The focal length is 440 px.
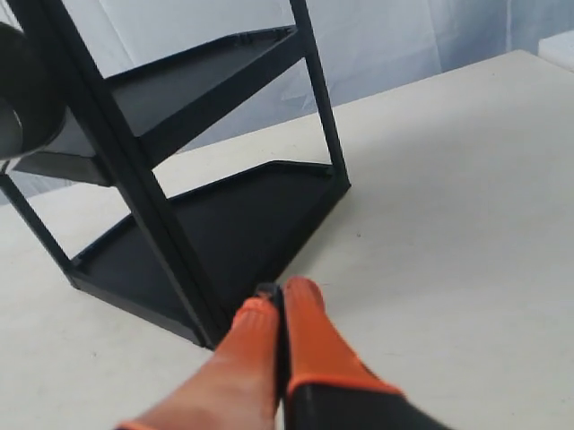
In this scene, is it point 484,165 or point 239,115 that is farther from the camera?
point 239,115

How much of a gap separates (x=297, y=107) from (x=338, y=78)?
3.17 inches

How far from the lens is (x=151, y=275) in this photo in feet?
1.406

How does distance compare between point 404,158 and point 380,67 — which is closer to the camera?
point 404,158

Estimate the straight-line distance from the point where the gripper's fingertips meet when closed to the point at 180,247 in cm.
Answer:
18.9

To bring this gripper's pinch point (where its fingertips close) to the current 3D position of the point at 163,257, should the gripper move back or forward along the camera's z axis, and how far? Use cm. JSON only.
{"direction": "forward", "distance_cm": 17.1}

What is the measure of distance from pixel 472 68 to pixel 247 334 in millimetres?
642

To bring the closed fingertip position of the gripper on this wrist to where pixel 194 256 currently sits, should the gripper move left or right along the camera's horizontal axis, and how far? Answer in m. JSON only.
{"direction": "left", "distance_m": 0.063}

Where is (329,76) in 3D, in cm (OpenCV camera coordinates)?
(6.8, -18.7, 68.7)

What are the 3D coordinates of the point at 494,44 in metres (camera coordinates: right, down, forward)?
(0.309, -0.226, 0.660)

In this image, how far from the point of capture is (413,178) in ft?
1.501

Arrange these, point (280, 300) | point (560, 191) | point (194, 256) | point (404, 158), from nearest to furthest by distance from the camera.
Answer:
point (280, 300) → point (194, 256) → point (560, 191) → point (404, 158)

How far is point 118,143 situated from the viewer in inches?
10.18

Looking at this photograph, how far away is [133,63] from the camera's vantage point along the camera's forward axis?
0.703 m

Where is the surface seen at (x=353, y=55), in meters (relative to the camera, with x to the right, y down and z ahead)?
(0.103, -0.213, 0.669)

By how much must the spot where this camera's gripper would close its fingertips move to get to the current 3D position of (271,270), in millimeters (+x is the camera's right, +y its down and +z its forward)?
(-12, 32, 263)

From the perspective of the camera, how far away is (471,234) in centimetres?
36.9

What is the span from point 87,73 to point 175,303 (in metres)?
0.213

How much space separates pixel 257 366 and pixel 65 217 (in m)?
0.622

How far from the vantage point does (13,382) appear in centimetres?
38.0

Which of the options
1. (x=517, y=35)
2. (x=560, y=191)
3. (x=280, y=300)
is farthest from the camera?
(x=517, y=35)

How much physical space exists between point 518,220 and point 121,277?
1.200 ft

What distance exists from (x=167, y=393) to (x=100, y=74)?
227 mm

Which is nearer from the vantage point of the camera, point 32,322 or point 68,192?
point 32,322

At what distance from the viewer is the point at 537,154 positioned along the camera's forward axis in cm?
42.9

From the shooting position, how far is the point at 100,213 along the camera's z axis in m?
0.596

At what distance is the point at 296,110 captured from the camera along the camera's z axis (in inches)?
28.37
